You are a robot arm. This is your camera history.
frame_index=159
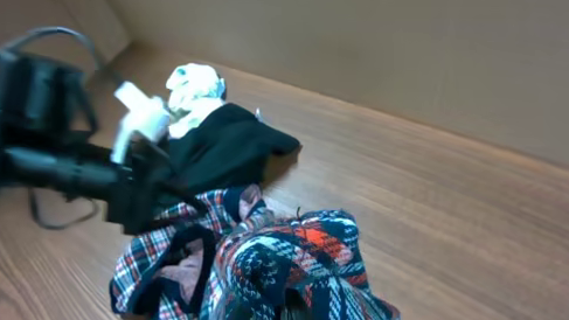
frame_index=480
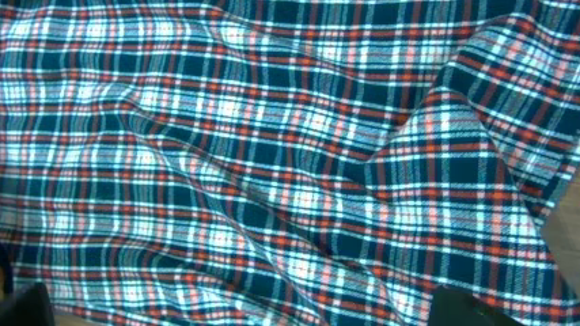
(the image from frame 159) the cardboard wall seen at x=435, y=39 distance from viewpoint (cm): 49
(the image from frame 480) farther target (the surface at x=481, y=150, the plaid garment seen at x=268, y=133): plaid garment seen at x=268, y=133
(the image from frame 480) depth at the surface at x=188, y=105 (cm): 42
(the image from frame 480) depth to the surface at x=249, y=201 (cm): 38
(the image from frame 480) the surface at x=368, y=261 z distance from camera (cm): 36
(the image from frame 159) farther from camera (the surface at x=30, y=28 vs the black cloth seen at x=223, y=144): surface at x=30, y=28
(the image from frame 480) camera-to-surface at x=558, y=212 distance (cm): 34
